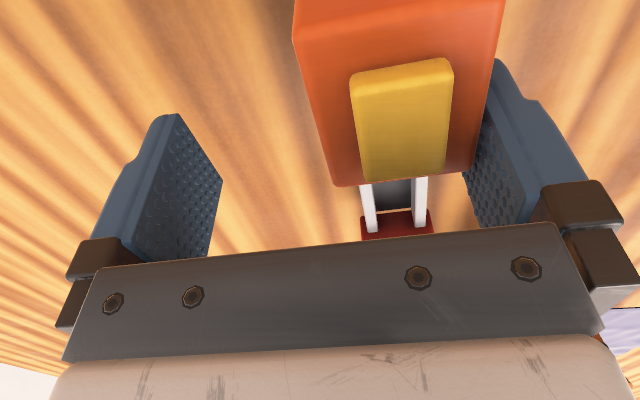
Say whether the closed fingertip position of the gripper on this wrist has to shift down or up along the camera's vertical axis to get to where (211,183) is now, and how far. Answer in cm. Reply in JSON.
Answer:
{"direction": "down", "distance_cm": 1.9}

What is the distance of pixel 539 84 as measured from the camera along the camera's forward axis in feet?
0.51

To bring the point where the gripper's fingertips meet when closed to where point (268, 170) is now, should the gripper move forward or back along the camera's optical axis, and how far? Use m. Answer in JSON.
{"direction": "forward", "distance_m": 0.071}

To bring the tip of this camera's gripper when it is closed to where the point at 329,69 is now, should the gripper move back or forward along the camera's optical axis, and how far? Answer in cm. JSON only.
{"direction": "back", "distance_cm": 5.0}

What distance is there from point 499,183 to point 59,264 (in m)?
0.34

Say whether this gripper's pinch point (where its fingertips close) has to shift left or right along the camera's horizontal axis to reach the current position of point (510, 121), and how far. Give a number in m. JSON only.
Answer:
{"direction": "right", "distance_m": 0.046}

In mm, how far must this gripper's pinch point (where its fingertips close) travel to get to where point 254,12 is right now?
51

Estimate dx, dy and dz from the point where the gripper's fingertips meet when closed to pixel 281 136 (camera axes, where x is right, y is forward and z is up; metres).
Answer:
(-0.021, 0.050, 0.007)

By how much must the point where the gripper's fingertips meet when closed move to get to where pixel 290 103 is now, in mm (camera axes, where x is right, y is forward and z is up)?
(-15, 34, 19)

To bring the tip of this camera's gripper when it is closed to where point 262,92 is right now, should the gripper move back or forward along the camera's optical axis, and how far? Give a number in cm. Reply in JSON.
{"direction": "forward", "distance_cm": 2.9}

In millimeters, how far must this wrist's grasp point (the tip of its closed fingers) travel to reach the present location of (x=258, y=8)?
51

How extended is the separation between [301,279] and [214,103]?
122 mm

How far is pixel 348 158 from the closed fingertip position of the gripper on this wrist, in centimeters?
3.1

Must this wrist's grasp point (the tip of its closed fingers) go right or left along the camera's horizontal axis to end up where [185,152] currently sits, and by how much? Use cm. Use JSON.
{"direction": "left", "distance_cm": 4.8}

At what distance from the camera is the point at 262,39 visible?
139 millimetres

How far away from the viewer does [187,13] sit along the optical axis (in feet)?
0.43

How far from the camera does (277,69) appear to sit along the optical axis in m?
0.15

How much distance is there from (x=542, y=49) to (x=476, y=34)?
9.4cm

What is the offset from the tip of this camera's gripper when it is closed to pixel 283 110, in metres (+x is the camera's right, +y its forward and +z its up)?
(-0.019, 0.037, 0.017)

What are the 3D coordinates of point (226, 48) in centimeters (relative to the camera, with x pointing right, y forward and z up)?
(-3.8, 14.1, 6.1)
